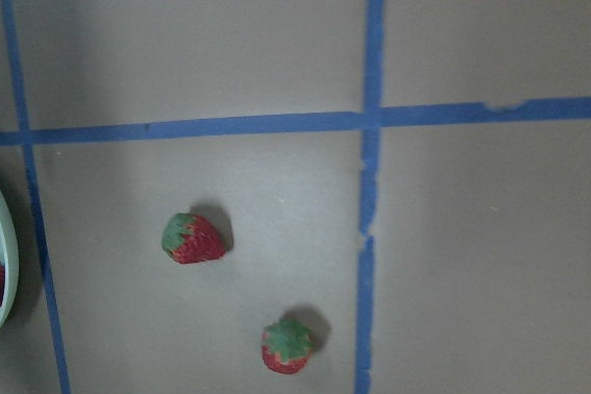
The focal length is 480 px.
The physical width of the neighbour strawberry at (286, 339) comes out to 3 cm.
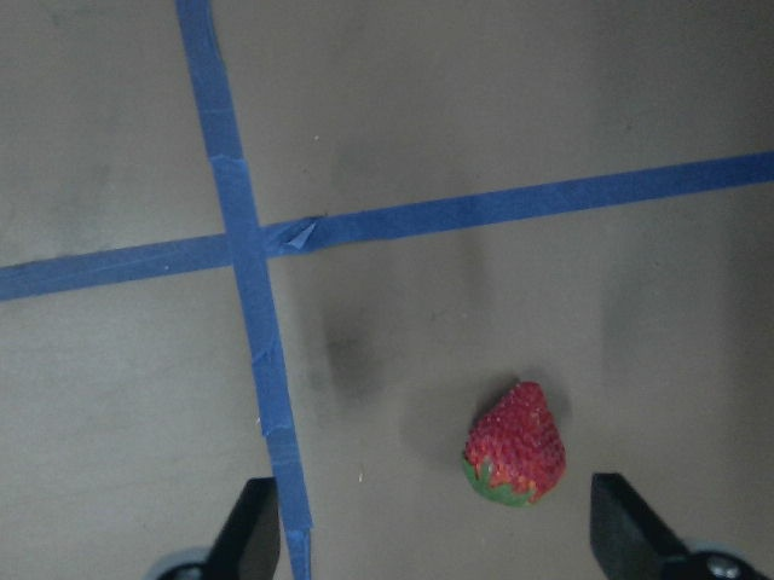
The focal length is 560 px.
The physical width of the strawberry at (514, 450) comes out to 3 cm.
